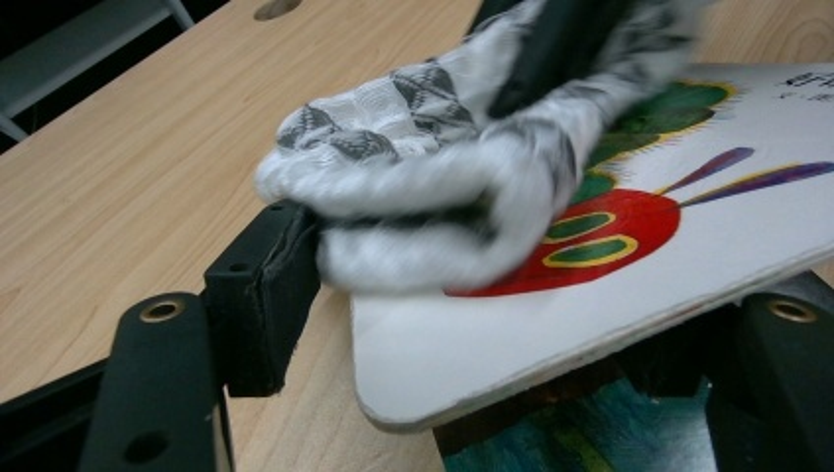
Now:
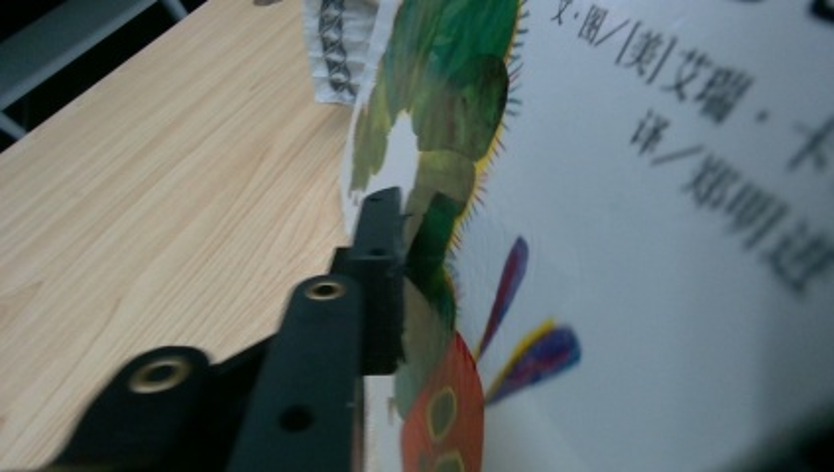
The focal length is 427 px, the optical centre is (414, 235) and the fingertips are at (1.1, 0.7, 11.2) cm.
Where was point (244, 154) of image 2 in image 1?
[232, 165]
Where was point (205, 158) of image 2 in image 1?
[194, 167]
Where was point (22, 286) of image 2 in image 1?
[1, 292]
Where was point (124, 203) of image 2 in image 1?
[111, 210]
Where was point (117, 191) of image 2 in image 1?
[104, 198]
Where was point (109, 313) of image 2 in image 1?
[84, 321]
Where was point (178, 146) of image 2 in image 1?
[168, 155]
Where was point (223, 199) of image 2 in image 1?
[207, 209]
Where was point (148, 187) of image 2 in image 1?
[135, 195]
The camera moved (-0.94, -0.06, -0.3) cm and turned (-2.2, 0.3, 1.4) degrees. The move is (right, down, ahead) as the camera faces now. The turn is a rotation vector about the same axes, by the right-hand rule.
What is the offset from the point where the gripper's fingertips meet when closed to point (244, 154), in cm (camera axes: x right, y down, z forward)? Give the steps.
In image 1: (232, 165)
Lens distortion: small
Without the rotation = (232, 165) rotated by (2.2, -0.3, -1.4) degrees = (226, 152)
Disparity in x = 226 - 244 = -18 px
Pixels from centre = 226 - 414 = -188 px
Depth = (focal length * move right - pixels from centre * move ahead) / disparity = (427 * (-0.94) - (-188) * (-0.3)) / (-18) = (-401.38 - 56.4) / (-18) = -457.78 / (-18) = 25.4 cm
Right of the camera = (x - centre x) * depth / focal length = (244 - 414) * 25.4 / 427 = -10.1 cm
Down from the camera = (y - centre y) * depth / focal length = (154 - 235) * 25.4 / 427 = -4.8 cm
Offset = (right, down, depth) - fingertips = (-10.1, -4.8, 25.4) - (1.1, 0.7, 11.2) = (-11.2, -5.5, 14.2) cm
Would closing now pinch that exact spot? no
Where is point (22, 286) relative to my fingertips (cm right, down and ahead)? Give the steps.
In image 1: (1, 292)
Lens distortion: small
Without the rotation = (1, 292) rotated by (2.2, -0.3, -1.4) degrees = (0, 286)
Disparity in x = 0 - 22 = -22 px
Pixels from centre = 0 - 414 = -414 px
Depth = (focal length * move right - pixels from centre * move ahead) / disparity = (427 * (-0.94) - (-414) * (-0.3)) / (-22) = (-401.38 - 124.2) / (-22) = -525.58 / (-22) = 23.9 cm
Right of the camera ≈ -22.2 cm
Down from the camera ≈ 2.9 cm
Offset = (right, down, depth) - fingertips = (-22.2, 2.9, 23.9) - (1.1, 0.7, 11.2) = (-23.3, 2.2, 12.7) cm
Would closing now pinch that exact spot? no
